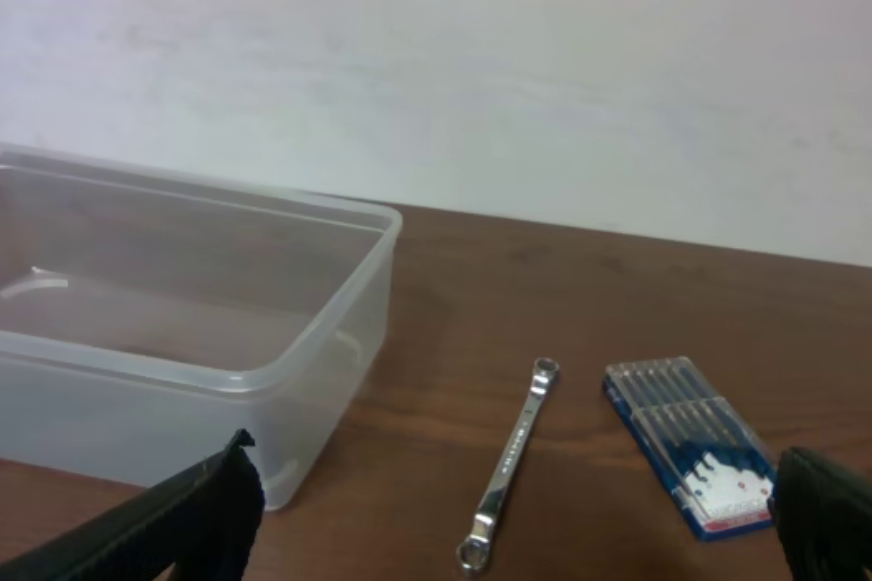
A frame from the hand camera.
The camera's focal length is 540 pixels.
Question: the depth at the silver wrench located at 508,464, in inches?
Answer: 12

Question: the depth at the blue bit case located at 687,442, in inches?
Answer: 13

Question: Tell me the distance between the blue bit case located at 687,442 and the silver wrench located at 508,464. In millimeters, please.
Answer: 114

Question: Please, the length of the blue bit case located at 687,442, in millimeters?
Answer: 134

